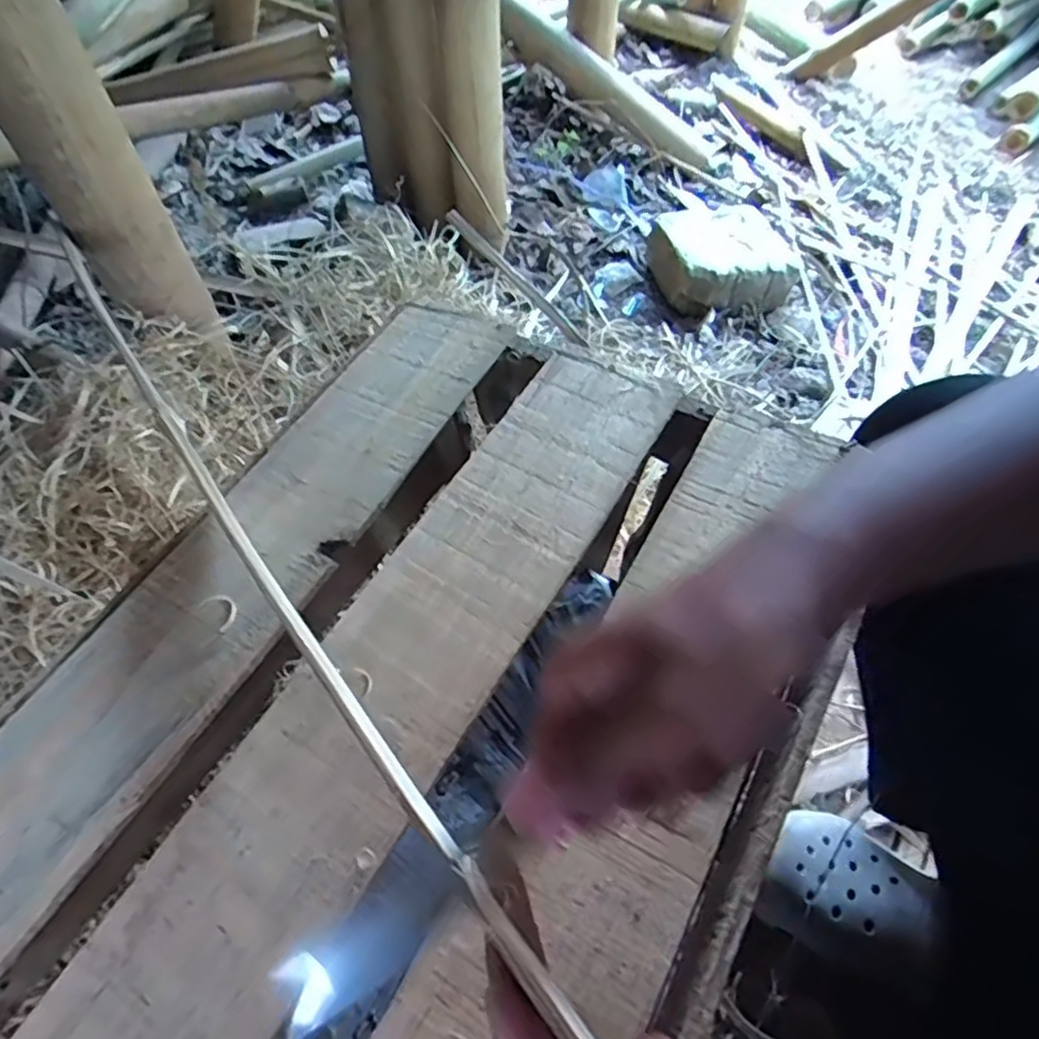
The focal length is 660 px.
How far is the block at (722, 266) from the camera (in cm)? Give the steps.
Edges: (646, 257), (797, 257)
True size: about 27.0 cm
Apparent size = 797 - 646 = 151 px
Depth = focal length * true size / apparent size = 660 * 27.0 / 151 = 118.0 cm
